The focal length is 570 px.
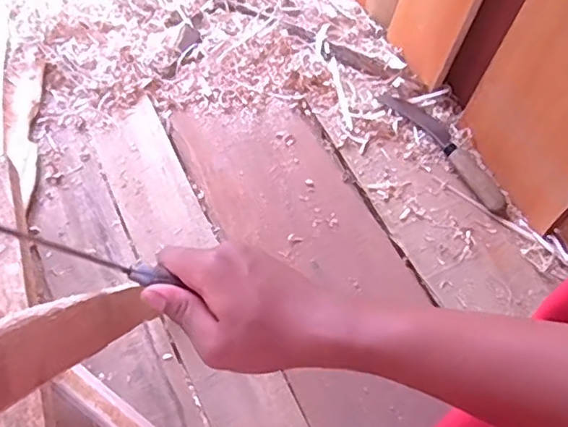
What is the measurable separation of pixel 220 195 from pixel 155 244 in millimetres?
98

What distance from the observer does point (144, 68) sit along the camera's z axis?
722 millimetres

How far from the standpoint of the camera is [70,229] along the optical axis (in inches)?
24.37

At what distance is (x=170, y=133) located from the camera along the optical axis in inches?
27.45

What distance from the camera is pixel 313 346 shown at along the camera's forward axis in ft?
1.165

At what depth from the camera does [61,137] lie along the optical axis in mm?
679

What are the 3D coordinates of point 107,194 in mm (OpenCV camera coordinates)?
(-200, -22, 649)

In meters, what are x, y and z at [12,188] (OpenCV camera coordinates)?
(-0.262, -0.024, 0.554)

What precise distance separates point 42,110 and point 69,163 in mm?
84

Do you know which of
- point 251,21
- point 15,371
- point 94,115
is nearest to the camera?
point 15,371

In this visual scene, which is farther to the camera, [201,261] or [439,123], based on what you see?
[439,123]

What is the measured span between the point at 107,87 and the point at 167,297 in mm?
420

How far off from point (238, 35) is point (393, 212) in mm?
321

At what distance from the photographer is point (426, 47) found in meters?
0.715

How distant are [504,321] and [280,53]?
51.0 cm

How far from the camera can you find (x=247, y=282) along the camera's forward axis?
1.176 feet

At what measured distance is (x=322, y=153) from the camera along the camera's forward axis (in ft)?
2.298

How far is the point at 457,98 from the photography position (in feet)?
2.404

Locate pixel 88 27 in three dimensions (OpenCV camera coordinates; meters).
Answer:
(-0.249, -0.236, 0.728)

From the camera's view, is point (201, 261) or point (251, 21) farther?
point (251, 21)

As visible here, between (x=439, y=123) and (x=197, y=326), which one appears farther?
(x=439, y=123)

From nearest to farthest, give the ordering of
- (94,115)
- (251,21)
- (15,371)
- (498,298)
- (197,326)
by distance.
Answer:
(15,371) → (197,326) → (498,298) → (94,115) → (251,21)
